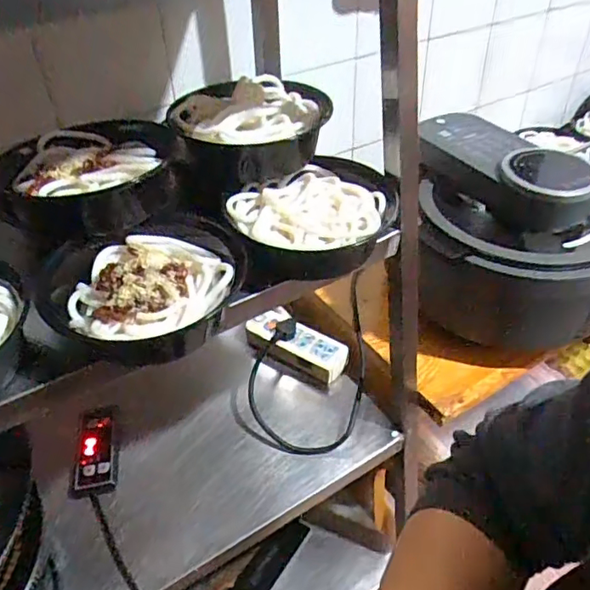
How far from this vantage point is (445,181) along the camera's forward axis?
753 mm

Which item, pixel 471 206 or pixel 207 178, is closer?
pixel 207 178

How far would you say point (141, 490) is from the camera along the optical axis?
0.701 meters

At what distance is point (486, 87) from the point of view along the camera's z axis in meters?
1.136

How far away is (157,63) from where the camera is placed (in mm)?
713

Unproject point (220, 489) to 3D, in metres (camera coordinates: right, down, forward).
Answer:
(-0.097, 0.253, 0.713)

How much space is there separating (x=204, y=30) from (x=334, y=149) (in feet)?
1.912

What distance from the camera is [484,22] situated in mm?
1040

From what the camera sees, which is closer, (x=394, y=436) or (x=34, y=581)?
(x=34, y=581)

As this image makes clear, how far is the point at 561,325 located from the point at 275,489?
429mm

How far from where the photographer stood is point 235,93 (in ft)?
1.992

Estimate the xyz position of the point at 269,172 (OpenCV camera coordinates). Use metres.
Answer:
(-0.026, -0.125, 0.556)

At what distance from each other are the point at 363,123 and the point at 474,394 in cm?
68.0

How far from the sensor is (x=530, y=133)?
1288 millimetres

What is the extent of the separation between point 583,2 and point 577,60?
0.130m

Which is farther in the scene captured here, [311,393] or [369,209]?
[311,393]

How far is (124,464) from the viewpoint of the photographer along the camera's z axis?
2.360ft

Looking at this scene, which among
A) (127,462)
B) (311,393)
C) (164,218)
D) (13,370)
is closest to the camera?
(13,370)

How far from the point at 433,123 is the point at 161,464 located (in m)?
0.628

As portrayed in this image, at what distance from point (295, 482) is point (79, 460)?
28.6cm

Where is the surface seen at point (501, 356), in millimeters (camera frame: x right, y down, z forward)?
(289, 86, 767)

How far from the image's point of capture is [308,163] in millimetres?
577

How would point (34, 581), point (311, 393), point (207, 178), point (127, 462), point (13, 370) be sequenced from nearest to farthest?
point (13, 370) < point (207, 178) < point (34, 581) < point (127, 462) < point (311, 393)
